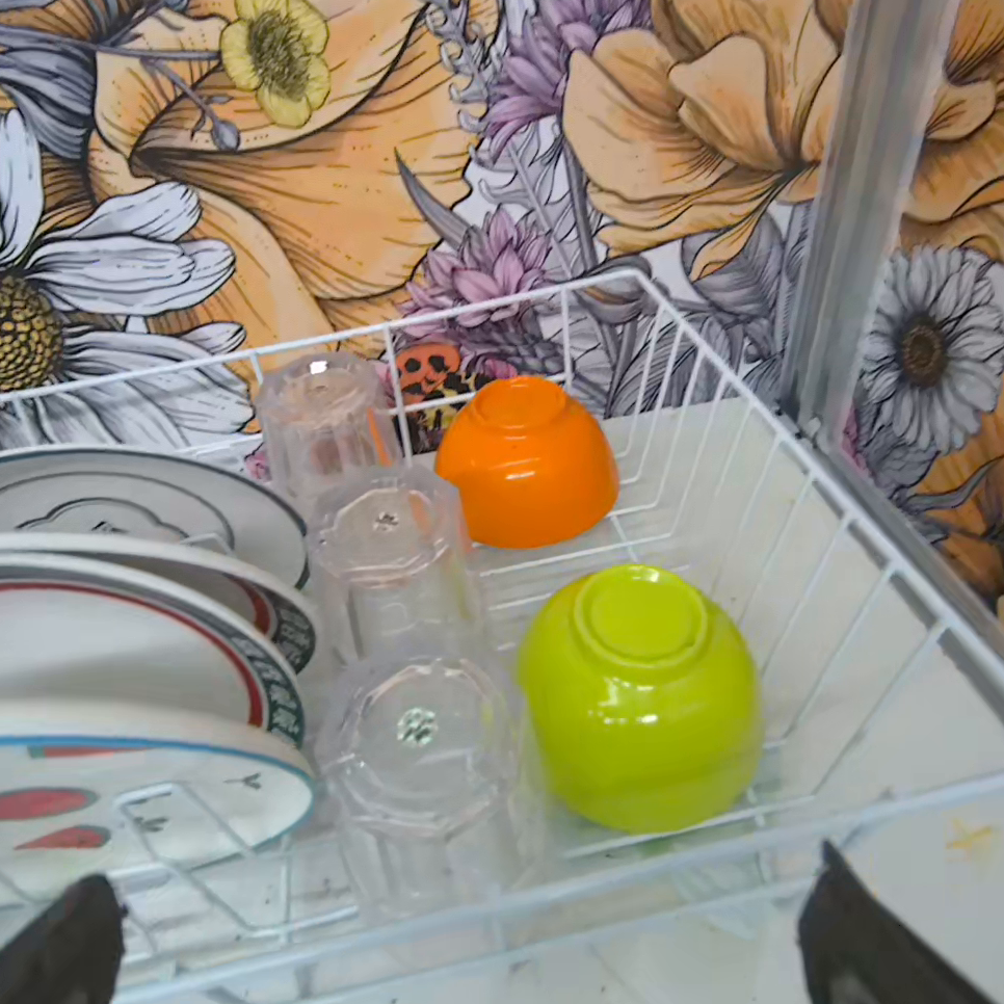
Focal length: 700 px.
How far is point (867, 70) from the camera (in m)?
0.415
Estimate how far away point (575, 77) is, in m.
0.409
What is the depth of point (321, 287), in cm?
46.2
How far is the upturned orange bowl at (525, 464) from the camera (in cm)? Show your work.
Actual span ≈ 9.6 cm
Edges: (487, 386), (564, 540)
Span in the image = sqrt((564 - 487)^2 + (540 - 386)^2) = 172 px
Depth = focal length * actual span / span in the image = 700 * 9.6 / 172 = 39.1 cm
